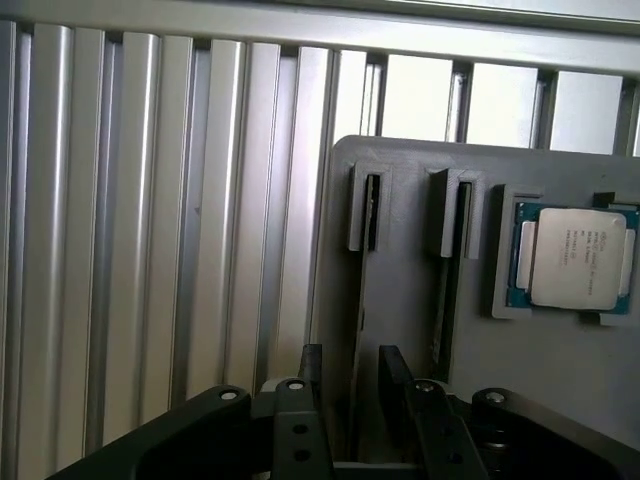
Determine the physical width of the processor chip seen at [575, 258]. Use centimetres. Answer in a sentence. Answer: To grasp the processor chip seen at [575, 258], the gripper must open about 3.9 centimetres.
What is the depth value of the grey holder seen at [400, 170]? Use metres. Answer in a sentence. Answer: The range from the camera to the grey holder seen at [400, 170] is 0.174 metres.
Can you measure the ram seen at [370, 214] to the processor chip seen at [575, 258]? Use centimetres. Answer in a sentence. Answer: The distance of the ram seen at [370, 214] from the processor chip seen at [575, 258] is about 8.9 centimetres.
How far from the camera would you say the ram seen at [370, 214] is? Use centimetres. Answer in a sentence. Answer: In this image, the depth of the ram seen at [370, 214] is roughly 15.6 centimetres.
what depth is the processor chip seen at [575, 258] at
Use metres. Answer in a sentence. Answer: The depth of the processor chip seen at [575, 258] is 0.163 metres.
